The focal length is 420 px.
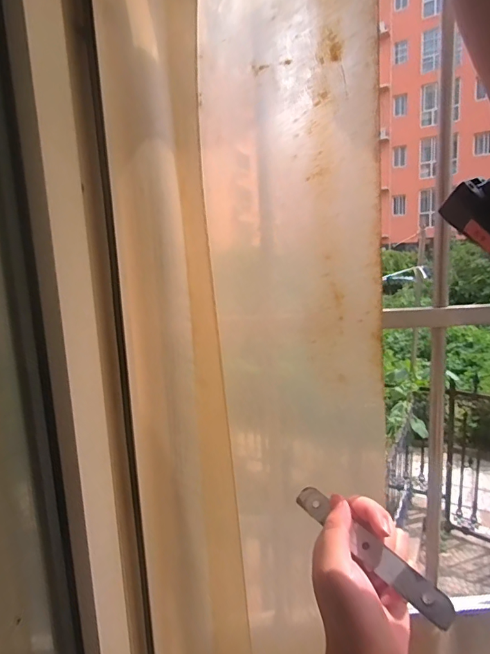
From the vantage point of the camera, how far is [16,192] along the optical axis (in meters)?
0.28

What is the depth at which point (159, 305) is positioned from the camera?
0.51m

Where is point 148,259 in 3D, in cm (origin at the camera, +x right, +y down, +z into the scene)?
(-11.8, -8.3, 51.5)

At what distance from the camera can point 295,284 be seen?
14.89 inches

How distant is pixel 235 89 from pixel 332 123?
9.6 centimetres

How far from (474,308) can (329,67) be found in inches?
14.28

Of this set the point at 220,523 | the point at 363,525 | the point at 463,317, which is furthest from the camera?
the point at 463,317

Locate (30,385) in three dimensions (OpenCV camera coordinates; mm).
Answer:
(-154, 42, 301)

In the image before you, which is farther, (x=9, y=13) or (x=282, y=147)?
(x=282, y=147)

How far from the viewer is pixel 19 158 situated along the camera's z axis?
27.8 cm

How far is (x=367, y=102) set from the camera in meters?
0.32

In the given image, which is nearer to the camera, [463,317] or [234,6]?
[234,6]

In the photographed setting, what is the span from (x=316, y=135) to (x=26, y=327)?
0.27 metres

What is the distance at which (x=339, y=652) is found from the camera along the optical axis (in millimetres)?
296

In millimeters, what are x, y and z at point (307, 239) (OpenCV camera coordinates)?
(54, -76, 364)

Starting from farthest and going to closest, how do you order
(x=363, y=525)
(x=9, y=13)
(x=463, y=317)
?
(x=463, y=317)
(x=363, y=525)
(x=9, y=13)

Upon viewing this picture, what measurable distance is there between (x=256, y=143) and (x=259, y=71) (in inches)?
2.30

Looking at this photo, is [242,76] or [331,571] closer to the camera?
[331,571]

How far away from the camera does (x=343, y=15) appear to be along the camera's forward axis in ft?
1.05

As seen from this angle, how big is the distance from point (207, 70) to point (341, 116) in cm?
13.3

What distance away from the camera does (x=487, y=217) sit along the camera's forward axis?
10.64 inches

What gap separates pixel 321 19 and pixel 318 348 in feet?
0.87

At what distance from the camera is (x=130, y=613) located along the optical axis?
0.49 m
